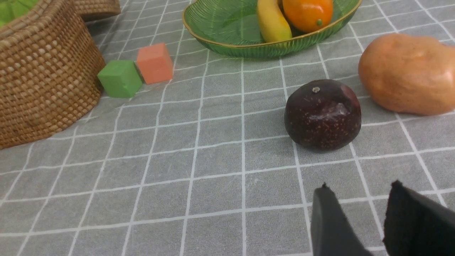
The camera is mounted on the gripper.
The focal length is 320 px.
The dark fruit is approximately 6.2 centimeters in width.
